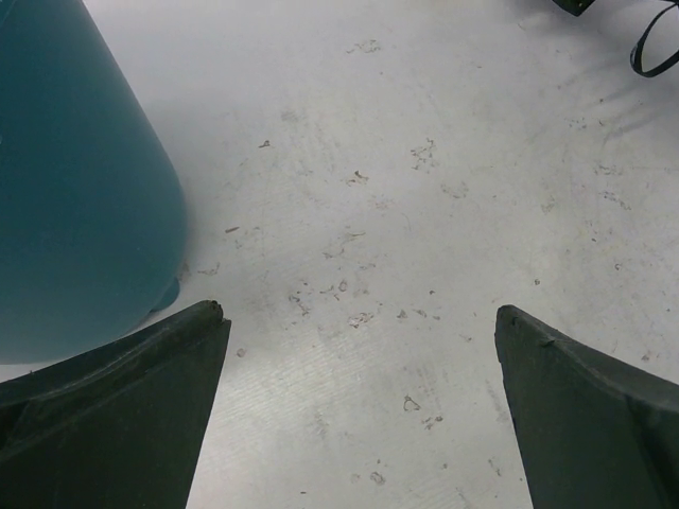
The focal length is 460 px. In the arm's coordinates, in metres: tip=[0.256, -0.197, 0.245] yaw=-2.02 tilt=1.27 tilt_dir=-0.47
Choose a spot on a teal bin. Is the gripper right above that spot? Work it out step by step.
Teal bin: pixel (56, 209)
Spot straight below the gripper: (350, 390)
Error right in the picture ≈ -0.142 m
Error up in the picture ≈ 0.062 m
Picture right, in the arm's axes = (cos(yaw), sin(yaw)) = (cos(-2.02), sin(-2.02)) = (-0.434, -0.901)
Picture up, in the arm's axes = (-sin(yaw), cos(yaw)) = (0.901, -0.434)
Move = error right · picture right + error up · picture up = -0.142 · (-0.434, -0.901) + 0.062 · (0.901, -0.434) = (0.117, 0.101) m
Target = tip + move = (0.256, -0.197) + (0.117, 0.101) = (0.373, -0.096) m
Distance to move = √(0.117² + 0.101²) = 0.155 m
Lined up (within 0.02 m)? 0.155 ≥ 0.02, so no
